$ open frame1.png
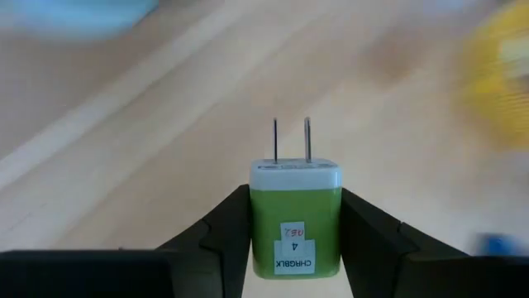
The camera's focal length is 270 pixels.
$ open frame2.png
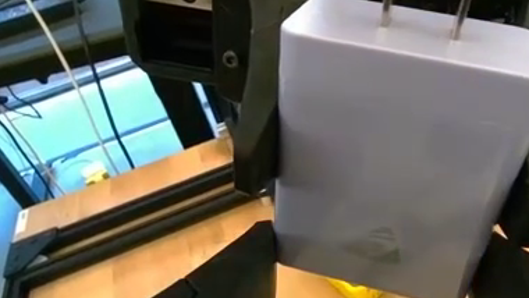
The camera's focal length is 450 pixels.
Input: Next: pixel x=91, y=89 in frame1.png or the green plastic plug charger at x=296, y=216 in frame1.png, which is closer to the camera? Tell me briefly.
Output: It's the green plastic plug charger at x=296, y=216 in frame1.png.
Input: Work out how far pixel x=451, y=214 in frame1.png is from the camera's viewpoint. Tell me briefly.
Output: Roughly 253 millimeters from the viewpoint.
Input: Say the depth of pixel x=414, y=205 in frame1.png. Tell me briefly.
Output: Approximately 234 millimeters.
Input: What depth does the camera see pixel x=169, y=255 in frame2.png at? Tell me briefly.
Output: Somewhere near 573 millimeters.
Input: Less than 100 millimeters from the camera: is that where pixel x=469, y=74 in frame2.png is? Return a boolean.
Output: true
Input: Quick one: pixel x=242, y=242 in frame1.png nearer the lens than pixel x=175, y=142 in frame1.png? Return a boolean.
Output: true
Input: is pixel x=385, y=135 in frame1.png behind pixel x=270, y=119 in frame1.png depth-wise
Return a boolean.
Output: true
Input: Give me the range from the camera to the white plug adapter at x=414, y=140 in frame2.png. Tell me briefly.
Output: Maybe 78 millimeters.
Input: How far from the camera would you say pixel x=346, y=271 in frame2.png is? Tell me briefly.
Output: 98 millimeters, roughly.
